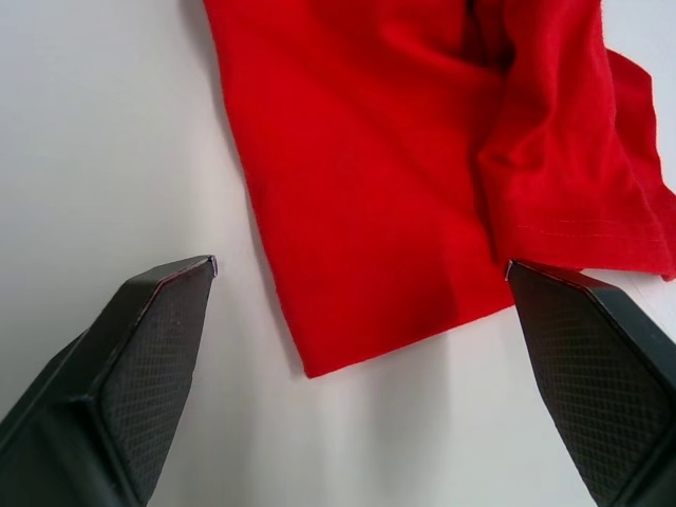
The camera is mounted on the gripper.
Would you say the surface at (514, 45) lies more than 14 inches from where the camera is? no
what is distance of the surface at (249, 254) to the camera 4.1 inches
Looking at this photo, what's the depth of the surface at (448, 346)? 4.5 inches
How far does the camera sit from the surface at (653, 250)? 5.8 inches
